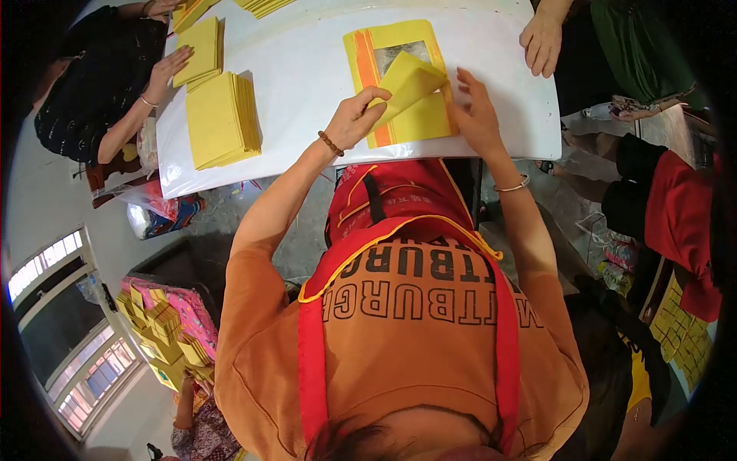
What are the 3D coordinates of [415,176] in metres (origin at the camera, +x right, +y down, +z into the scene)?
(0.099, -0.120, 0.479)

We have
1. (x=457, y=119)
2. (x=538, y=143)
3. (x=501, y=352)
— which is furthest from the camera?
(x=538, y=143)

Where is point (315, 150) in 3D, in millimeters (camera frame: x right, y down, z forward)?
(-77, -120, 320)

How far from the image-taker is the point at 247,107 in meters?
0.354

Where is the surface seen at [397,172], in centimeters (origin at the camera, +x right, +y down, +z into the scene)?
(6.2, -13.1, 49.8)

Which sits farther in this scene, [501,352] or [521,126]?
[521,126]

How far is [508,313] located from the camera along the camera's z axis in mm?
166

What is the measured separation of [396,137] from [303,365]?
350 millimetres

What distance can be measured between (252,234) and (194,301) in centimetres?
85.6

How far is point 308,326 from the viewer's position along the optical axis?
19.0 centimetres

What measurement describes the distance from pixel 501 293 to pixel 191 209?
196.8 centimetres

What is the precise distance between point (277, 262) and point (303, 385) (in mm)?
1608

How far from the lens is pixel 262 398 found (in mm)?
134

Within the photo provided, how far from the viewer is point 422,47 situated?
303 millimetres

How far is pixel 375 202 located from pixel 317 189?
963 millimetres

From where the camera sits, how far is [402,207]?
413 mm

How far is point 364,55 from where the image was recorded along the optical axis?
0.322 metres

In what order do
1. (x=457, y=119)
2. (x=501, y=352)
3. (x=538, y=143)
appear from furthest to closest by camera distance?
(x=538, y=143) → (x=457, y=119) → (x=501, y=352)

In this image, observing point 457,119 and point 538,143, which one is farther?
point 538,143

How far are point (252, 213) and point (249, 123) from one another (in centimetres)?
19.7

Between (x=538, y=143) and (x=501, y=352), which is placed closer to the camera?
(x=501, y=352)

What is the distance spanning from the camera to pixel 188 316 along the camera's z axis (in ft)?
2.661

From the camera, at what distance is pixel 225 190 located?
5.010 feet
